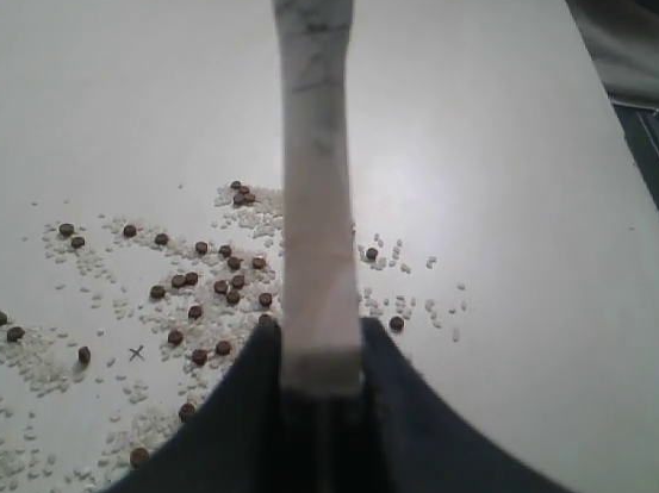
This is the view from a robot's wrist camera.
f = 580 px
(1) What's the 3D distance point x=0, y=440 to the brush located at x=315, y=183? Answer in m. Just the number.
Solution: 0.228
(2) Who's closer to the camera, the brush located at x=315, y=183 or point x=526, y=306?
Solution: brush located at x=315, y=183
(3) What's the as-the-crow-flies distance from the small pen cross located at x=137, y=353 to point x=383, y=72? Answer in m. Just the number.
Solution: 0.377
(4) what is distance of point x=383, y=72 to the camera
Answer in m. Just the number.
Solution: 0.559
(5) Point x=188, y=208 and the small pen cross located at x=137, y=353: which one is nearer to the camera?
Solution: small pen cross located at x=137, y=353
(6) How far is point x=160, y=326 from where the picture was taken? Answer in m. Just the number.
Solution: 0.304
